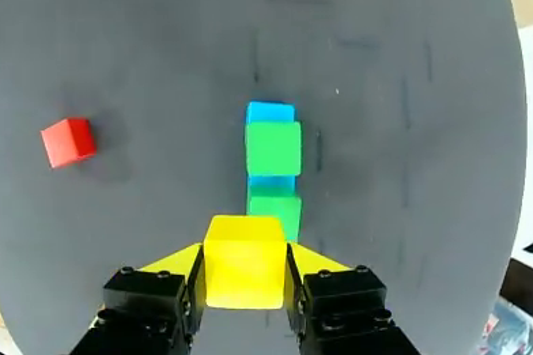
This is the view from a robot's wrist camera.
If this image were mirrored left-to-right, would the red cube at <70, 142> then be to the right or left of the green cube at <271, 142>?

right

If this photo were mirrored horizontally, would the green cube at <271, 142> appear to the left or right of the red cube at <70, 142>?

left

